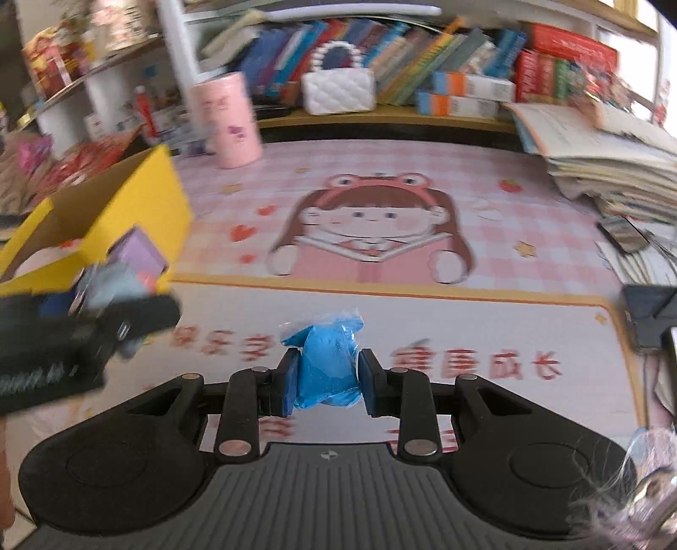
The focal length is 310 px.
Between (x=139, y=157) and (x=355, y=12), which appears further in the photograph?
(x=355, y=12)

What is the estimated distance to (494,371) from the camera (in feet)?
0.68

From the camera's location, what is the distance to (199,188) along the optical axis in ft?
1.57

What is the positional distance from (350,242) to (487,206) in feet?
0.60

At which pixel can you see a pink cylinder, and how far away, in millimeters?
(227,123), 455 millimeters

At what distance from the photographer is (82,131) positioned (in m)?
0.89

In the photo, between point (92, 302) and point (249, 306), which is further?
point (249, 306)

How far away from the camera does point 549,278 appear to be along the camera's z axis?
0.26 metres

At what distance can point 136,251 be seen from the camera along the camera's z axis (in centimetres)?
16.5

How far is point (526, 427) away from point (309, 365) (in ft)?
0.29

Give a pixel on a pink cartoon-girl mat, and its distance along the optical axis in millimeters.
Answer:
(381,237), 329 millimeters

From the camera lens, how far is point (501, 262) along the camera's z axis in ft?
0.92

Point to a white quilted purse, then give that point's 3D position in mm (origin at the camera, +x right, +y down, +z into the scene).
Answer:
(339,91), at (23, -342, 498)

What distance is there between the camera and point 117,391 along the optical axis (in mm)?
232

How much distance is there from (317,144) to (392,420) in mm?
485

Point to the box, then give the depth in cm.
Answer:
(140, 203), 27.8 cm

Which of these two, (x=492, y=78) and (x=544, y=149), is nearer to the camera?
(x=544, y=149)

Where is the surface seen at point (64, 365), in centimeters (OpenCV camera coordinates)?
(-8.5, 2.7, 7.4)

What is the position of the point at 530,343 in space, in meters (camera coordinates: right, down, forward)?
(0.167, 0.051, 0.216)

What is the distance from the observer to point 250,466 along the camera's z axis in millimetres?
51

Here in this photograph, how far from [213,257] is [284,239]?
0.279 feet

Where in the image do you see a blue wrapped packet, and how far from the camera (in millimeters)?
(328, 360), 129 millimeters
